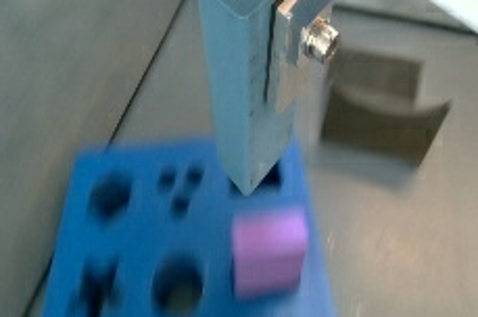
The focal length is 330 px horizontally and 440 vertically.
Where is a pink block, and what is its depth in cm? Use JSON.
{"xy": [268, 247], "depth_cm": 22.9}
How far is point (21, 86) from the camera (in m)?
0.337
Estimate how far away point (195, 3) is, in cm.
56.6
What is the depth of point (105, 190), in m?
0.329
